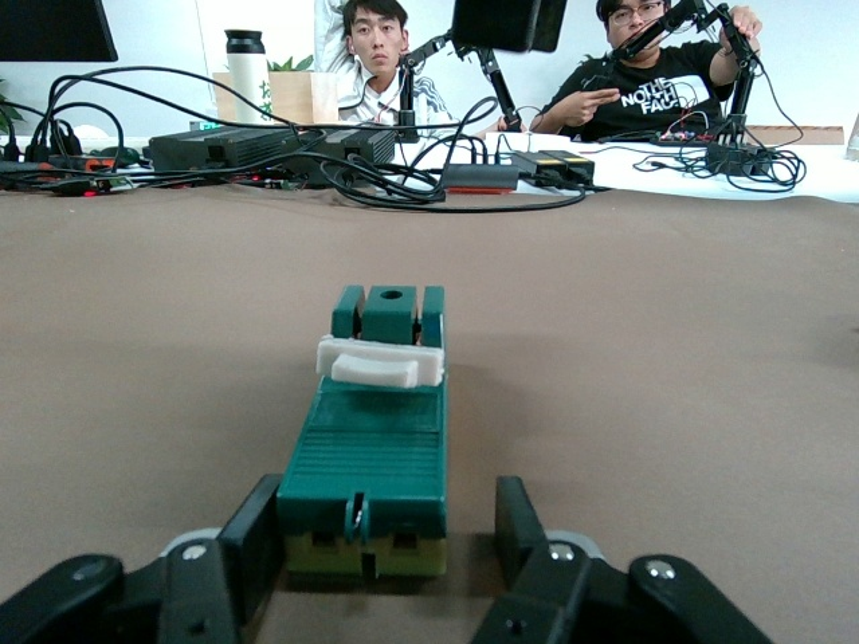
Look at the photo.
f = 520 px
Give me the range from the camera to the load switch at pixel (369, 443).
14.8cm.
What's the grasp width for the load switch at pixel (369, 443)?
4.3cm.
